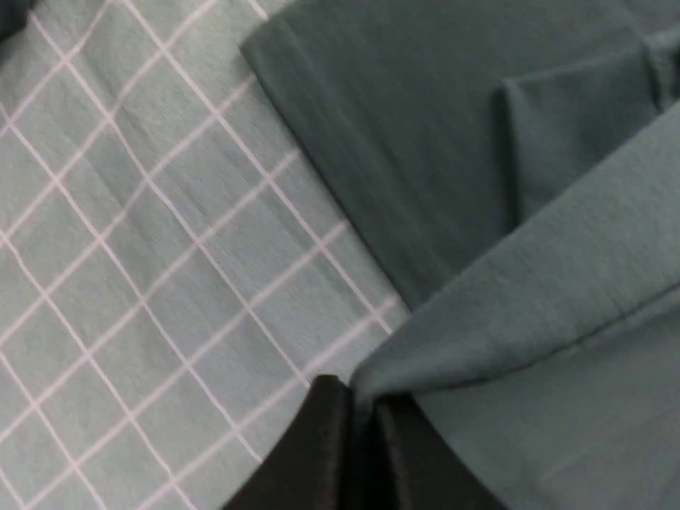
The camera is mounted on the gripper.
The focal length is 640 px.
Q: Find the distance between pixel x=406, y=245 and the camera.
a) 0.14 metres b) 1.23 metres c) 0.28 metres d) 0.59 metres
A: c
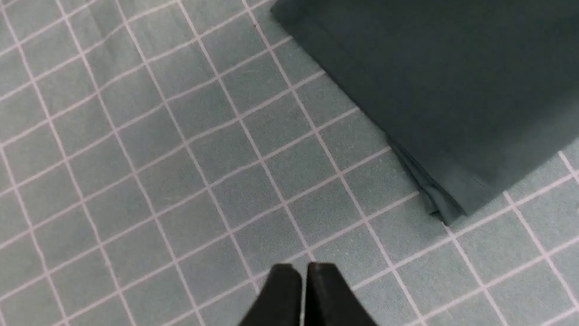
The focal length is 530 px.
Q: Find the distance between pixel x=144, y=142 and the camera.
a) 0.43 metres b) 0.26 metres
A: a
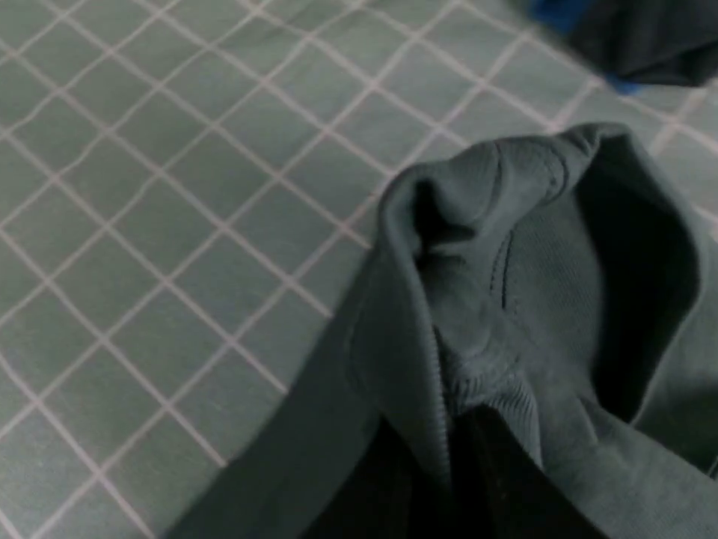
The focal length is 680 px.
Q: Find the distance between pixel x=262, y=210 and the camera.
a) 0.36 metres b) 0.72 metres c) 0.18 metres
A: a
